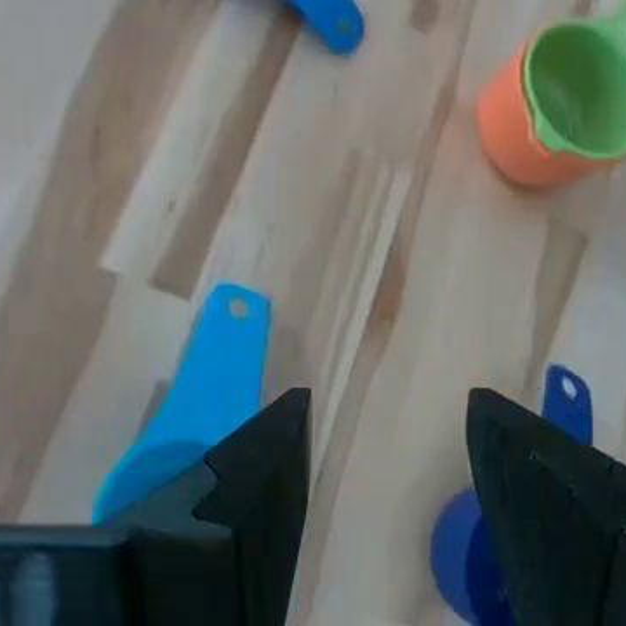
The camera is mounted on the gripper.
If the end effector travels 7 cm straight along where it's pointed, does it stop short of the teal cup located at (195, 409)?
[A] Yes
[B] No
A
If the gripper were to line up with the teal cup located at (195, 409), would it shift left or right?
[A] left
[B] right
A
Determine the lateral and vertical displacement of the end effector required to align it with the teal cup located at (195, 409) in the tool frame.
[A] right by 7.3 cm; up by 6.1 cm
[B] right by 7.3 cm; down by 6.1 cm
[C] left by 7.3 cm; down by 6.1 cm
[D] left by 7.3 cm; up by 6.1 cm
C
